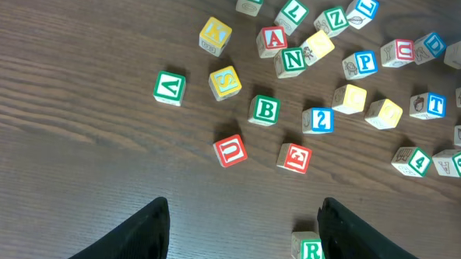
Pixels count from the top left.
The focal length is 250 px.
Query: Side of the red-lettered cube at [230, 152] with respect to the end effector: left or right?
Result: left
Query: how far forward along the tool axis is the red-lettered cube at [230, 152] relative to the finger tips
Roughly is fine.
Result: approximately 17 cm
Query: Where's the yellow cube at [226, 85] relative to the claw, left or right?
Result: left
Query: Along the gripper's pointing direction, would the yellow cube at [226, 85] lie beyond a 11 cm advance? Yes or no?
Result: yes
